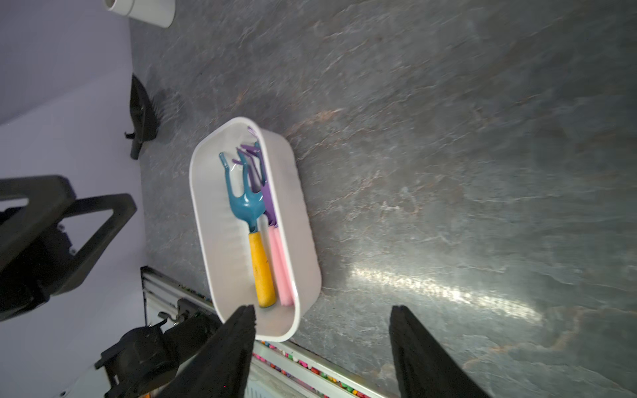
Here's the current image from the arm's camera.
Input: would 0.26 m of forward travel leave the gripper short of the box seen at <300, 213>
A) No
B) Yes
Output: A
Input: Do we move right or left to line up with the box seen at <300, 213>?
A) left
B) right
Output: A
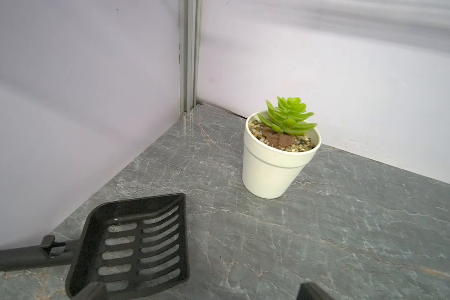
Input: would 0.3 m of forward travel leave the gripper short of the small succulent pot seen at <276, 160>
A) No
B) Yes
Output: A
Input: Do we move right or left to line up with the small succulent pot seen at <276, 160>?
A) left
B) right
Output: B
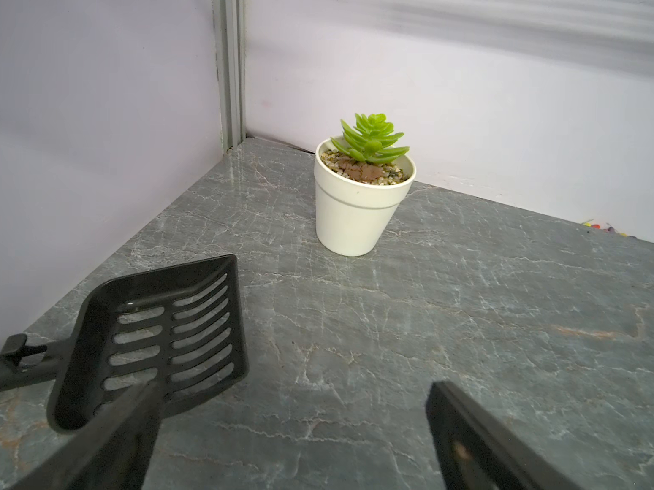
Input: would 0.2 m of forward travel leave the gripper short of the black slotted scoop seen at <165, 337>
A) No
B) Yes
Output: A
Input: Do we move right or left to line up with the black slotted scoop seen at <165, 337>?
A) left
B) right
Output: A
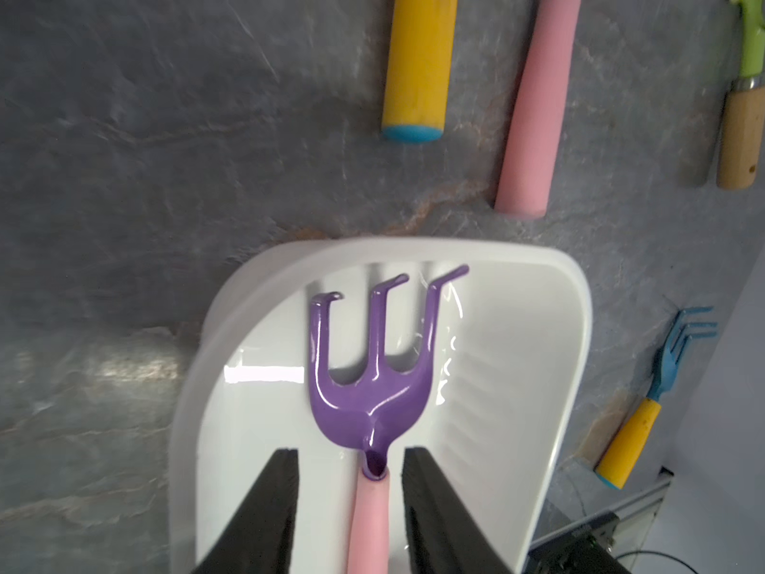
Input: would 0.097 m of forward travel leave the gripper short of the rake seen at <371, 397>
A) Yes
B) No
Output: B
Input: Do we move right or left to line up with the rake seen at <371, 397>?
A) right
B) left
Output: A
